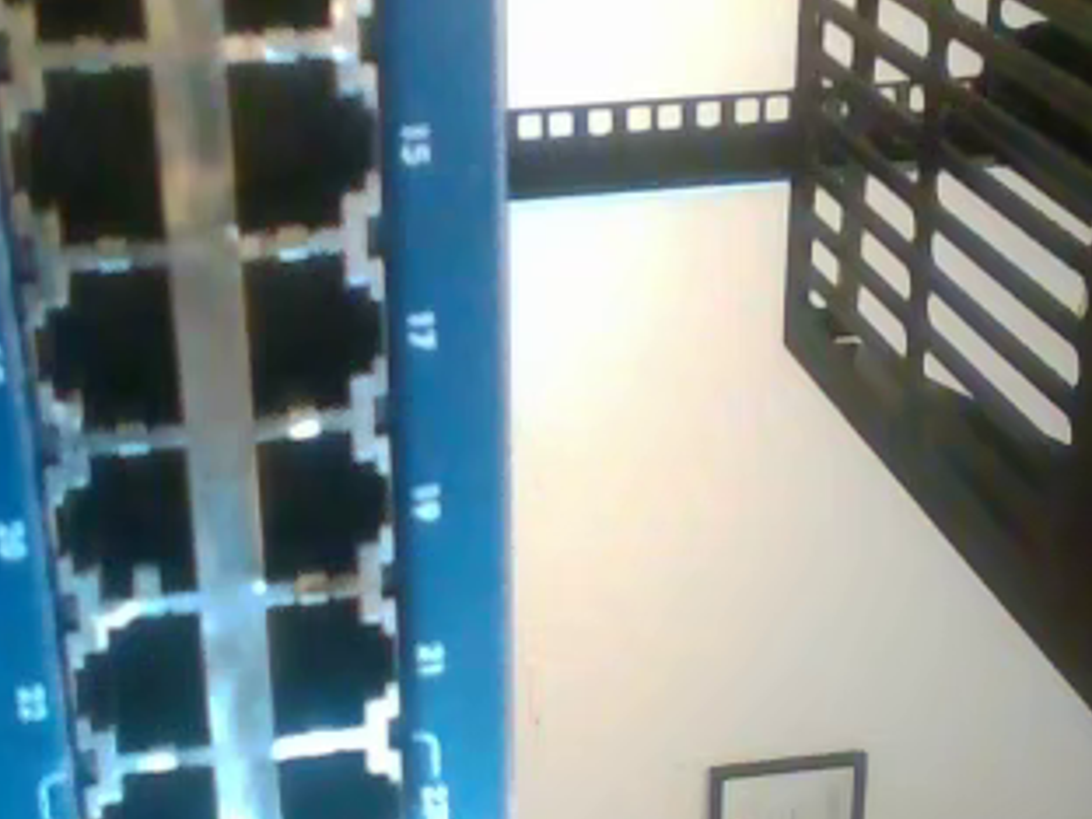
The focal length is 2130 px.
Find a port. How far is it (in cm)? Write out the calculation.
Location: (299, 131)
Edges: (298, 60), (308, 228)
Size in the image = √((308 - 298)² + (228 - 60)²) = 168 px
Actual size ≈ 1.2 cm
Distance from the camera = focal length · actual size / size in the image = 2130 · 1.2 / 168 = 15.2 cm
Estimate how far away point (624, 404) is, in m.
2.85
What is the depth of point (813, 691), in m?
3.17
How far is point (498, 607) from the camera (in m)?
0.17
